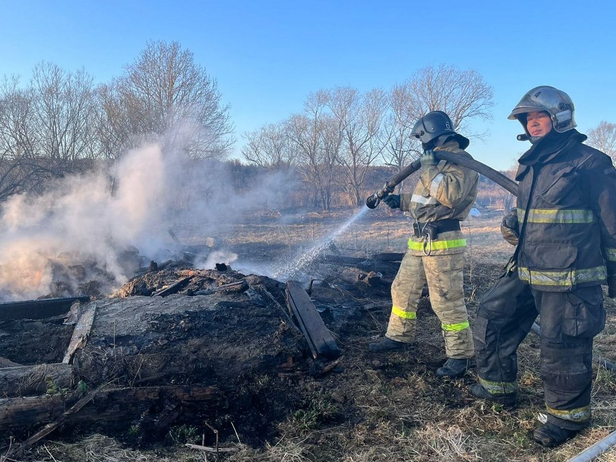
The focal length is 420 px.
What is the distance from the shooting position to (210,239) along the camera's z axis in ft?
52.6

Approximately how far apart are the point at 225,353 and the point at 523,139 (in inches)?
120

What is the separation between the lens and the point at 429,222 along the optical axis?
3.93 m

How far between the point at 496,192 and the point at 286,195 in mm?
22378

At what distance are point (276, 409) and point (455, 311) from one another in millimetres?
1790

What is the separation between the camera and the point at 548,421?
2875mm

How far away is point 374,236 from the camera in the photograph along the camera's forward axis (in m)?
17.5

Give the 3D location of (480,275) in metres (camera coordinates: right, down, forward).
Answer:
(3.32, 0.87, 8.39)

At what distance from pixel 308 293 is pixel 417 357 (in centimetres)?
251

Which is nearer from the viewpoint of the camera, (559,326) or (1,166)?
(559,326)

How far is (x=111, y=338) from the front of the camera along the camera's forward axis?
3.97 metres

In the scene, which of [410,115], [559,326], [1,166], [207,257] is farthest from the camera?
[410,115]

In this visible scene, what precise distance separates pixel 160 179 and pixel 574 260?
39.3 ft

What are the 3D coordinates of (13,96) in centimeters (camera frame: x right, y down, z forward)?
(-1837, -837, 2563)

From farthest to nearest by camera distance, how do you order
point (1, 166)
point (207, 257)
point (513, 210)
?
point (1, 166)
point (207, 257)
point (513, 210)

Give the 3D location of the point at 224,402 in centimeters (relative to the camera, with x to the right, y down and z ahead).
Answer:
(-63, 129, 317)

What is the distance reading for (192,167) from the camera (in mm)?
25316

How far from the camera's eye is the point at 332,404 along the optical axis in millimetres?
3231

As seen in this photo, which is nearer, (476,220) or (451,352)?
(451,352)

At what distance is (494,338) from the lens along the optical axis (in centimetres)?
326

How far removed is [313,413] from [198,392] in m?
0.89

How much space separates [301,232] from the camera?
19945 mm

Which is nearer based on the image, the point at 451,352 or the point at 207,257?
the point at 451,352
